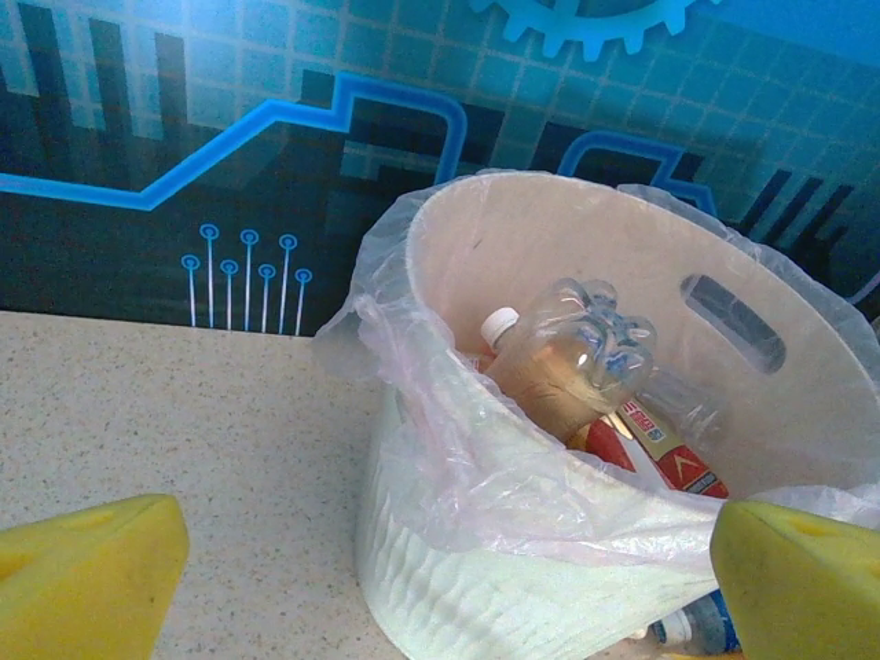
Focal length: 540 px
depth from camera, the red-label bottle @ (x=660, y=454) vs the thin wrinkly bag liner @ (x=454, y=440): farther
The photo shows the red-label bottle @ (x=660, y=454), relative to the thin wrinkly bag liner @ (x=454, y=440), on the right.
